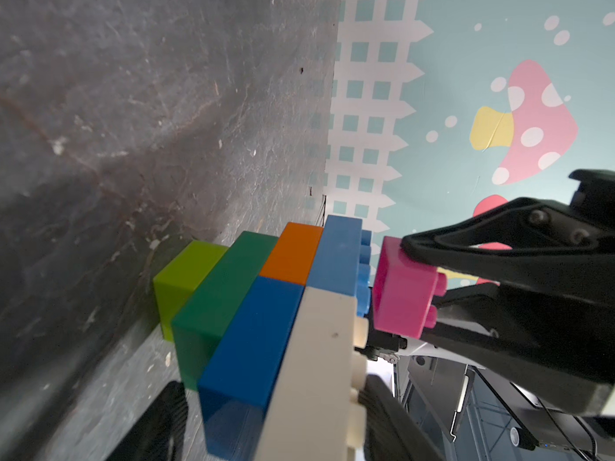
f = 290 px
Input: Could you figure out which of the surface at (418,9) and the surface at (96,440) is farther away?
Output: surface at (418,9)
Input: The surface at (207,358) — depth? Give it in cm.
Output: 10.3
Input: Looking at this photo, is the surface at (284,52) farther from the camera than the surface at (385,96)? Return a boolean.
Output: false
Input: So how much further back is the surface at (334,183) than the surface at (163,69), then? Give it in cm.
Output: 57.5
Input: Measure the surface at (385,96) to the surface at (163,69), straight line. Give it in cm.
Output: 54.9
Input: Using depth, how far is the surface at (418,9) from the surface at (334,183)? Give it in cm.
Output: 31.5
